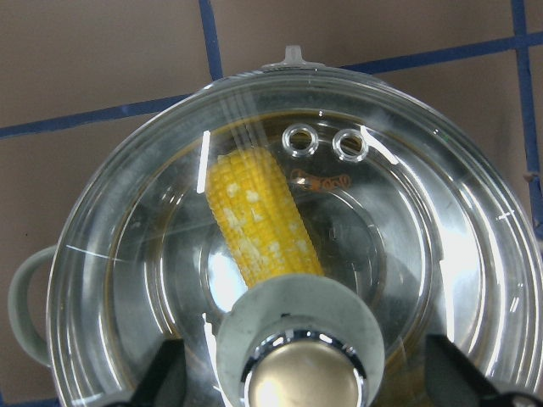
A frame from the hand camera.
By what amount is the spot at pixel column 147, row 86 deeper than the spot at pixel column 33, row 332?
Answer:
4 inches
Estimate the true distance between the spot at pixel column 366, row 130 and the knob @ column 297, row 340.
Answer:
5 inches
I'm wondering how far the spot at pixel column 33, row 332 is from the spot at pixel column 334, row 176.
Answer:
8 inches
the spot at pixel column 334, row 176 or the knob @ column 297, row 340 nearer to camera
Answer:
The knob @ column 297, row 340
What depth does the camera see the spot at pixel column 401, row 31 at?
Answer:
12 inches
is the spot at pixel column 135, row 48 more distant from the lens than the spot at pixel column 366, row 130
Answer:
Yes
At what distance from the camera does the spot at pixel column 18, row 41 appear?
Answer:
12 inches
